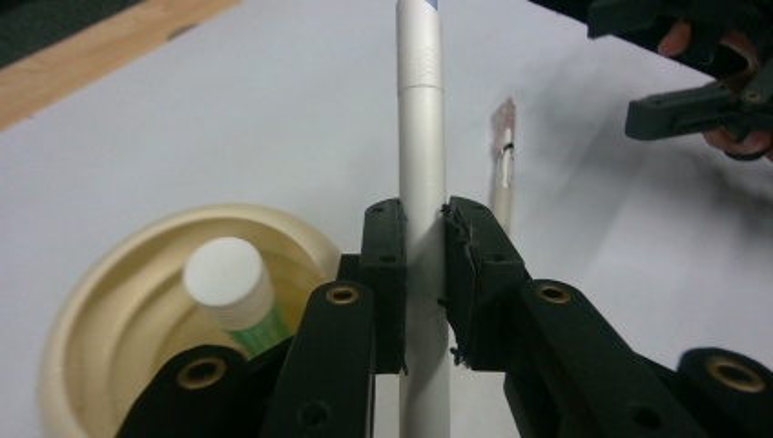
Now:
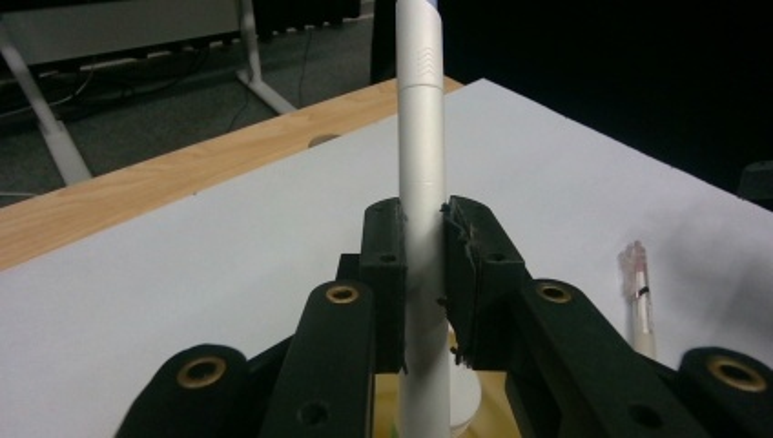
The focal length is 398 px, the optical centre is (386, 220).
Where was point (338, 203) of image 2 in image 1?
[198, 104]
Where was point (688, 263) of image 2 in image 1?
[557, 113]
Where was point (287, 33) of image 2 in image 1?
out of view
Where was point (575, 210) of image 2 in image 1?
[452, 75]
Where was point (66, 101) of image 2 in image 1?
out of view
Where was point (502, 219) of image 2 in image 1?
[376, 95]
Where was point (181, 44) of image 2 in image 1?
out of view
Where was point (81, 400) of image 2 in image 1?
out of view
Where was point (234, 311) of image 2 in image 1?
[94, 233]
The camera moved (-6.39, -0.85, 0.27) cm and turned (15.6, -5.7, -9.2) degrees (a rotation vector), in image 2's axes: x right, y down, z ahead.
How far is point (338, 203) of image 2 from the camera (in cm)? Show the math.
Match in image 1: (198, 104)
Lens distortion: small
Without the rotation = (198, 104) rotated by (-15.6, 5.7, 9.2) degrees = (263, 194)
Shift in x = 263 - 338 = -75 px
Pixels from centre = 263 - 386 = -123 px
Depth = (focal length × move right - pixels from centre × move ahead) / shift = (398 × (-6.39) - (-123) × 0.27) / (-75) = (-2543.22 - (-33.21)) / (-75) = -2510.01 / (-75) = 33.5 cm
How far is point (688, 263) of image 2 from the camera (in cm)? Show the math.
Match in image 1: (557, 113)
Lens distortion: small
Without the rotation = (557, 113) rotated by (-15.6, 5.7, 9.2) degrees = (608, 253)
Shift in x = 608 - 688 = -80 px
Pixels from centre = 608 - 386 = 222 px
Depth = (focal length × move right - pixels from centre × move ahead) / shift = (398 × (-6.39) - 222 × 0.27) / (-80) = (-2543.22 - 59.94) / (-80) = -2603.16 / (-80) = 32.5 cm
